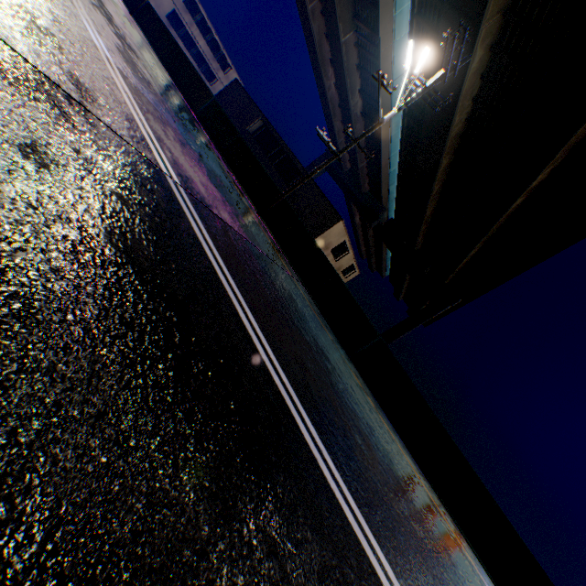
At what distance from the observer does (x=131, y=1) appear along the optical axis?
18172mm

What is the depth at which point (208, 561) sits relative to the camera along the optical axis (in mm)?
1262

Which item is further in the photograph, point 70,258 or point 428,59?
point 428,59

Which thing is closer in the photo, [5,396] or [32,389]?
[5,396]

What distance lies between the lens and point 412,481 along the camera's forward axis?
673 centimetres

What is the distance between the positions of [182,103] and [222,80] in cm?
4731

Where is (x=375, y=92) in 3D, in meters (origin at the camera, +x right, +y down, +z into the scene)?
(7.94, -19.17, 28.08)

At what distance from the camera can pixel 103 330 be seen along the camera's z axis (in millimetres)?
1519

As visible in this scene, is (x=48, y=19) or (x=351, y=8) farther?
(x=351, y=8)

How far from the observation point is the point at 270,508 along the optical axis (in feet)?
5.99

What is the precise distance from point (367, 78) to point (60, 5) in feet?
94.6

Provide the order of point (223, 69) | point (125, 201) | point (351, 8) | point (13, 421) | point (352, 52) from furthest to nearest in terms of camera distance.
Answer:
1. point (223, 69)
2. point (352, 52)
3. point (351, 8)
4. point (125, 201)
5. point (13, 421)

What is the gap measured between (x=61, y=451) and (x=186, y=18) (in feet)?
188

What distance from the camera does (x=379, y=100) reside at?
10359mm

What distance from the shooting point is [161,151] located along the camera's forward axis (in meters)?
4.72

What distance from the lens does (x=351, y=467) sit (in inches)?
142

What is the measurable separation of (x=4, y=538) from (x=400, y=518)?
4773mm

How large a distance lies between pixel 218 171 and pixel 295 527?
31.8ft

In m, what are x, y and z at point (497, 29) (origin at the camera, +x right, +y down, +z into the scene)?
(10.48, -13.48, 15.01)

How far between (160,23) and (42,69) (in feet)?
66.7

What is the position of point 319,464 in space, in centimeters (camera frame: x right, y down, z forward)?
(25, 166, 284)

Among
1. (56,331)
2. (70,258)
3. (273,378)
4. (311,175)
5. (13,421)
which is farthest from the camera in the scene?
(311,175)

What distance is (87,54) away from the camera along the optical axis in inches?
170
